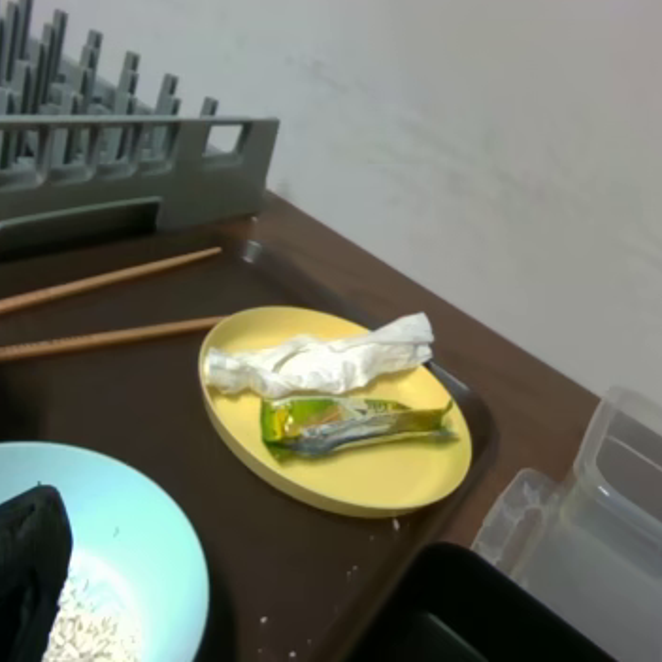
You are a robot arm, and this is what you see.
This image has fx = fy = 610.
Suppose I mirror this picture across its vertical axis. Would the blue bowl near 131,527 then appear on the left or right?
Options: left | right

right

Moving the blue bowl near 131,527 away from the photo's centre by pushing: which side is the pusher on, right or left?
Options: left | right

right

